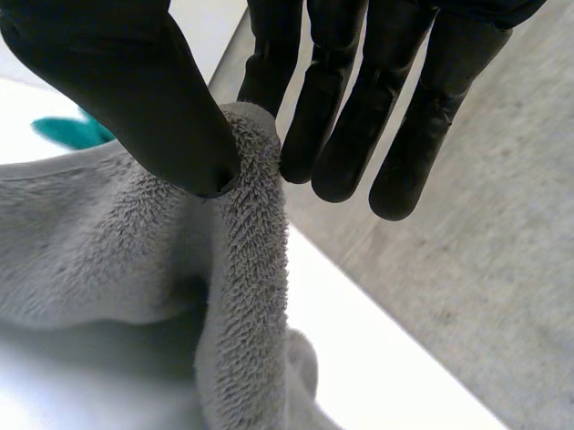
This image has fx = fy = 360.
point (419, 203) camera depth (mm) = 667
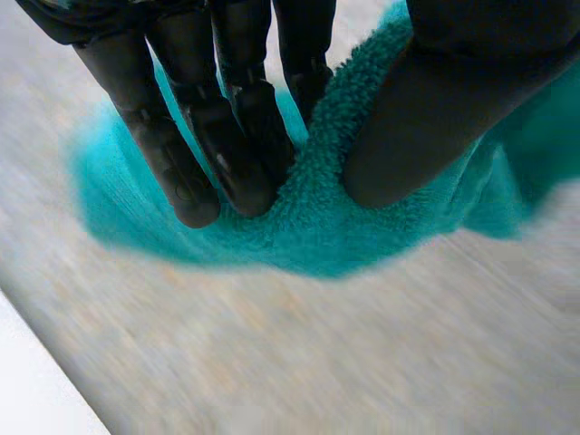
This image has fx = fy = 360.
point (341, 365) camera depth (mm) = 520
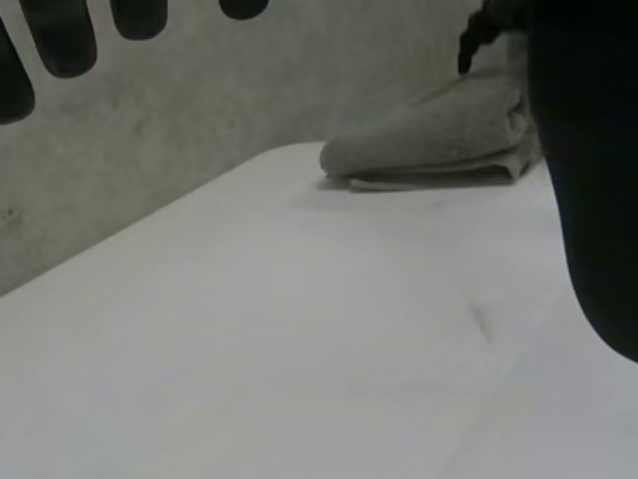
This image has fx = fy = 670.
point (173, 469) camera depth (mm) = 347
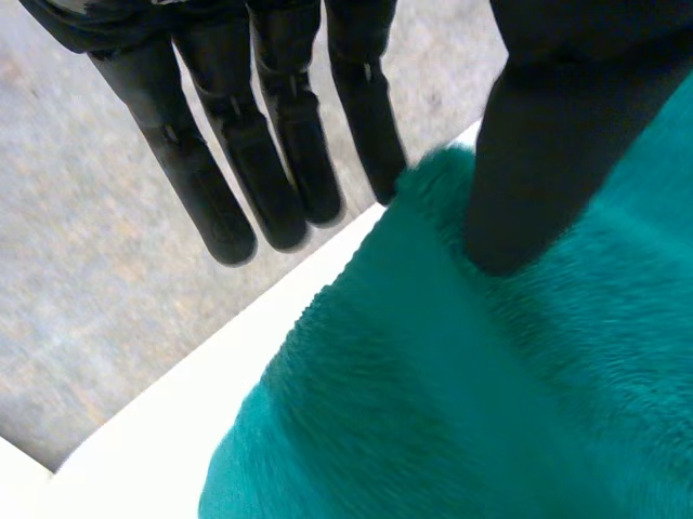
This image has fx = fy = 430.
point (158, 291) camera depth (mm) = 593
